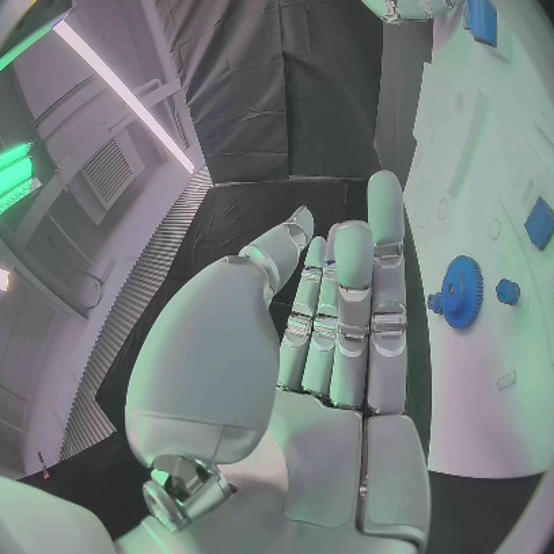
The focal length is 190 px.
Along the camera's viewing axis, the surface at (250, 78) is 0.92 m out.
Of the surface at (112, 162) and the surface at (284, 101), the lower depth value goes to the surface at (284, 101).
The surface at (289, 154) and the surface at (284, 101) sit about 0.35 m from each other.
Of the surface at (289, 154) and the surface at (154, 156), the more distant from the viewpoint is the surface at (154, 156).
